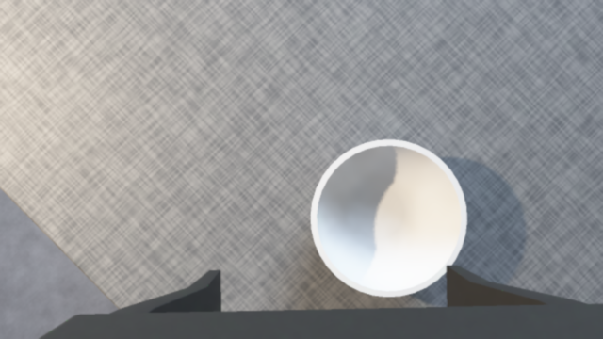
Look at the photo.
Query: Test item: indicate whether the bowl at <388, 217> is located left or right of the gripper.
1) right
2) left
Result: 1
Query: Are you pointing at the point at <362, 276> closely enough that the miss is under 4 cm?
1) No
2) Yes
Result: 2
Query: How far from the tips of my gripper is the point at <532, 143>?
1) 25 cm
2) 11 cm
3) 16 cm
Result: 3
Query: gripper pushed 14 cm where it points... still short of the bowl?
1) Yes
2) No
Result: 2
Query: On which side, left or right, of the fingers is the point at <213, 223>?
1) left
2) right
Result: 1
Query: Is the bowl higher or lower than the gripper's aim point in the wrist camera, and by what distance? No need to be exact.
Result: 2 cm up
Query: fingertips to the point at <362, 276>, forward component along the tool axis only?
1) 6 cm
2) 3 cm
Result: 1
